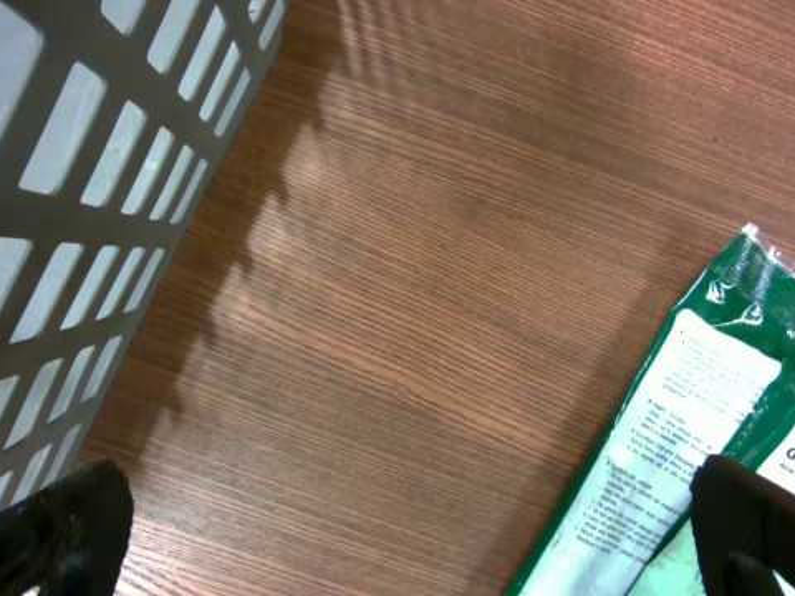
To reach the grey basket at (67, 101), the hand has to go left.
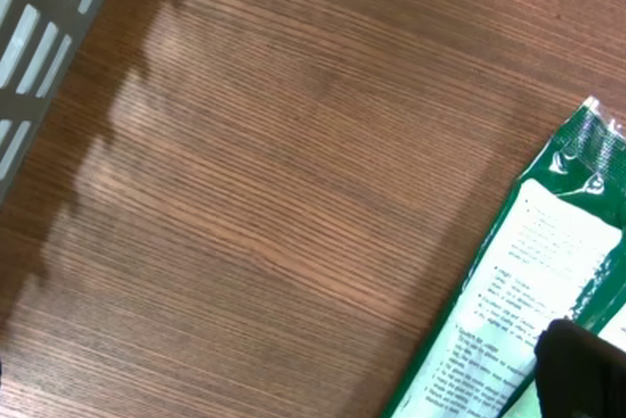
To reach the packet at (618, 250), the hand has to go right.
